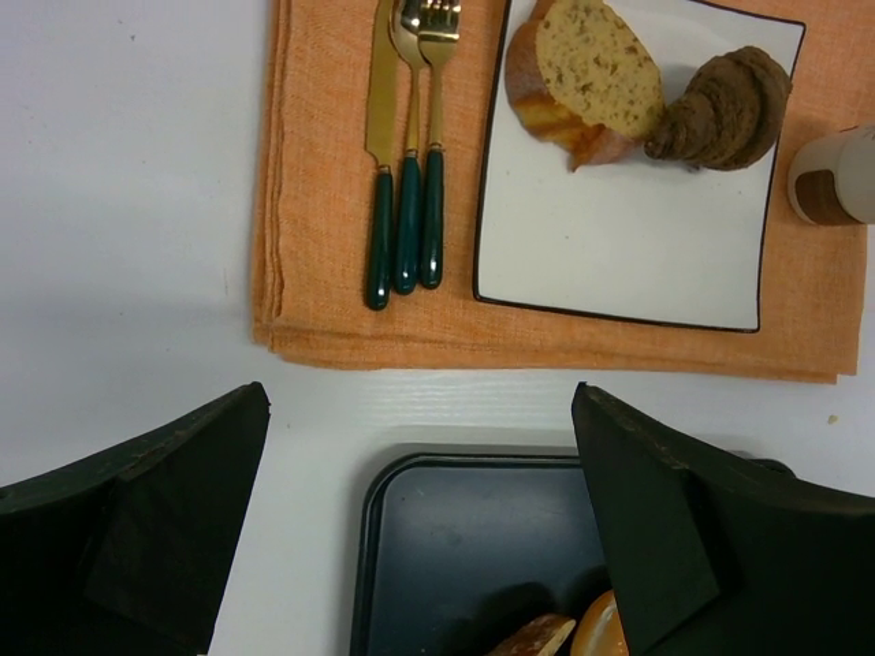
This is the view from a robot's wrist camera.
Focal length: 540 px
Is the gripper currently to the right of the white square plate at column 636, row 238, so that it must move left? no
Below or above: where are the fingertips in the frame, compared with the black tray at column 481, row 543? above
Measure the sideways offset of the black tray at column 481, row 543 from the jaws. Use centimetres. 3.5 centimetres right
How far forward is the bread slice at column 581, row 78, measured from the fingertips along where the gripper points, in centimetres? 23.3 centimetres
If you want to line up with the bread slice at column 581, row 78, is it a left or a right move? right
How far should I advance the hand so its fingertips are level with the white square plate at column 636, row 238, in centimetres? 19.6 centimetres
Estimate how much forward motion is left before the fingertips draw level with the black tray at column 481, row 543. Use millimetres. 44 millimetres
